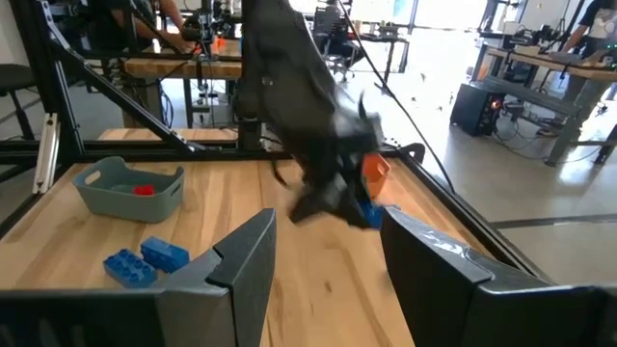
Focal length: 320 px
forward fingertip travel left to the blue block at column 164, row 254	23.7 centimetres
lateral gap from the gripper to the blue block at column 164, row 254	19.2 centimetres to the left
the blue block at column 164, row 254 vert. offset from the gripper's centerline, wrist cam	18.2 centimetres down
